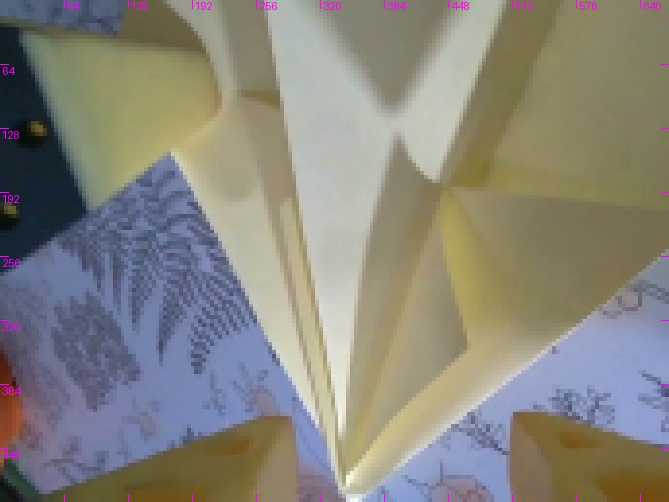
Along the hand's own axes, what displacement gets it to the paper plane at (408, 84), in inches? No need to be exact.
Right by 0 inches, up by 2 inches and forward by 2 inches.

